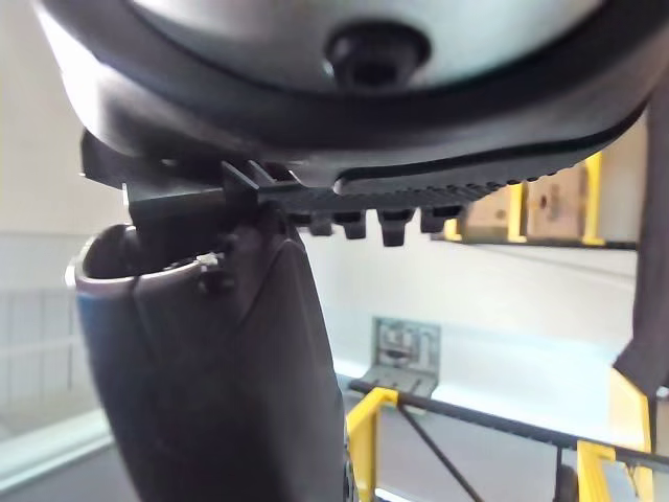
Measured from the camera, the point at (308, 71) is 4.6 centimeters away.
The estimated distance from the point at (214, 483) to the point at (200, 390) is 2.3 centimeters.
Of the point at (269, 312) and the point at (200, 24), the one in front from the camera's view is the point at (200, 24).
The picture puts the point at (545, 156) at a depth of 6.2 centimeters.
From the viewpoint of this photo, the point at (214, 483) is 6.6 centimeters away.
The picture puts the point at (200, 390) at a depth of 6.0 centimeters.
